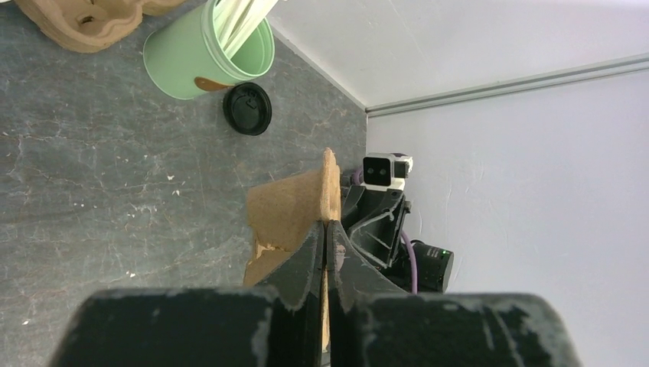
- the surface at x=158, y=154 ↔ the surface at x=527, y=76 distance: 0.86 m
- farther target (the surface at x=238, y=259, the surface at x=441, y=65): the surface at x=441, y=65
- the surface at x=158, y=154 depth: 0.48 m
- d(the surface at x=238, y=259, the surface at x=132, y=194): 0.21 m
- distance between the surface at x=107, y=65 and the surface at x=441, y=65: 0.70 m
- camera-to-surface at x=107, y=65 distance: 0.43 m
